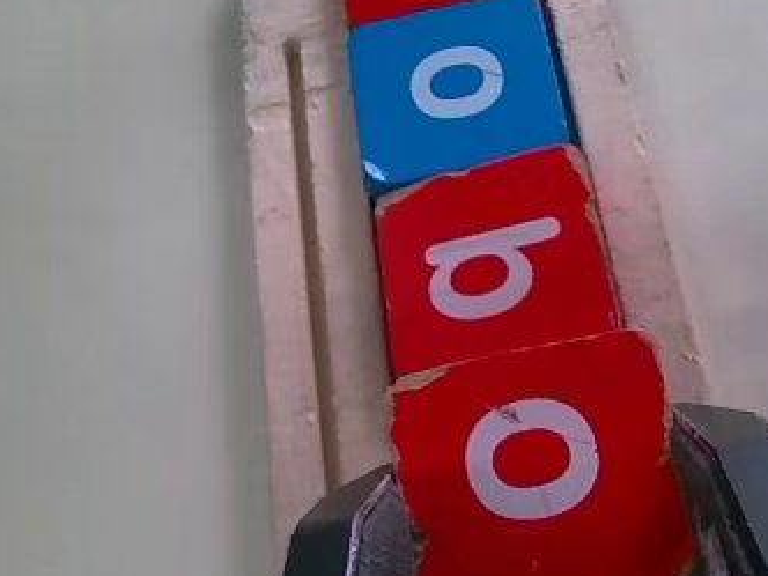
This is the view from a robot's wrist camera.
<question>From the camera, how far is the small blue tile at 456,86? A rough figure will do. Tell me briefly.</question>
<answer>14 cm, roughly.</answer>
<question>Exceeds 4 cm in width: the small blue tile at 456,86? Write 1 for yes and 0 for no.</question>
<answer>0</answer>
